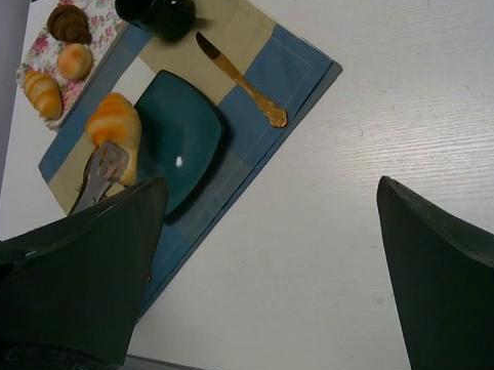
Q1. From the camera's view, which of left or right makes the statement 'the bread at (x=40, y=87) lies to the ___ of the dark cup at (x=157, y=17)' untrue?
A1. Right

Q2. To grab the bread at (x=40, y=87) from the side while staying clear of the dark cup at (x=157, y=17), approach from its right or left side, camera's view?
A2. Left

